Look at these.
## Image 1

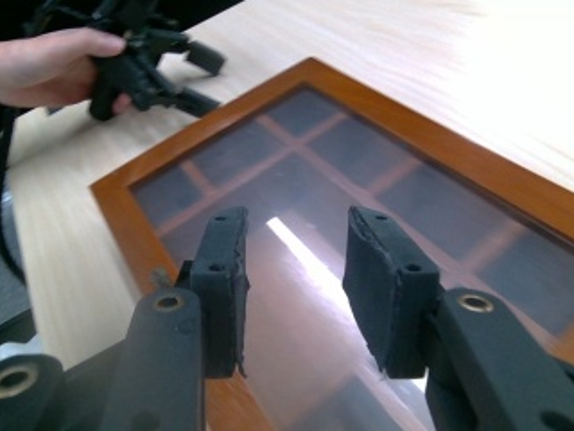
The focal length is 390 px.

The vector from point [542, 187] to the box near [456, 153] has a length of 1.8 inches.
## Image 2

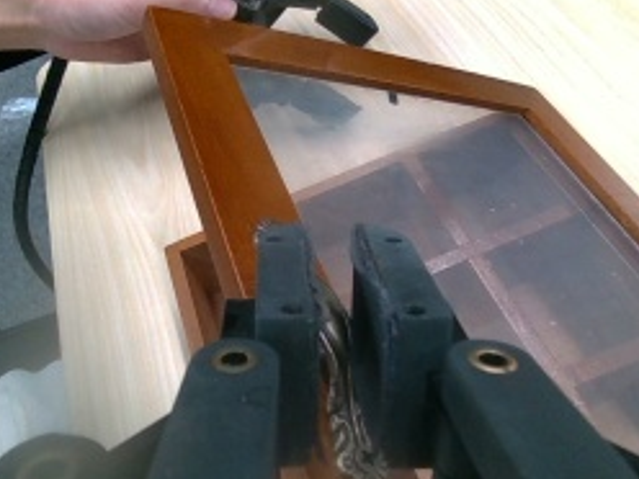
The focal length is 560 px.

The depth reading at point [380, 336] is 3.2 inches.
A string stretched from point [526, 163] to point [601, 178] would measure 1.3 inches.
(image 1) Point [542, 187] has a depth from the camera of 8.0 inches.
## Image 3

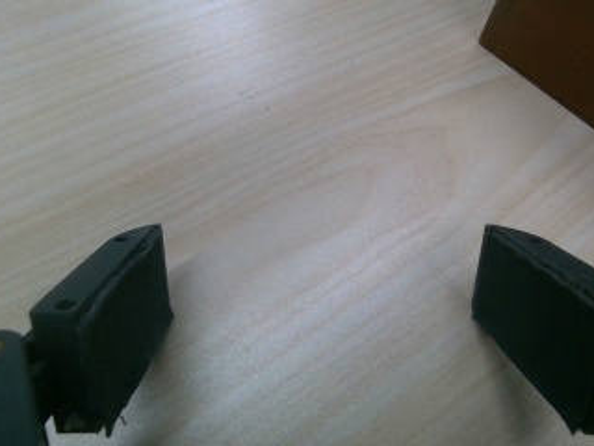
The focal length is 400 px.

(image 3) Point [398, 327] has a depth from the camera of 4.2 inches.
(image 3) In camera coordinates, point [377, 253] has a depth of 4.6 inches.
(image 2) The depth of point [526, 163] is 10.8 inches.
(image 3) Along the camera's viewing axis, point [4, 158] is 4.9 inches out.
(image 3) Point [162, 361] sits 3.9 inches from the camera.
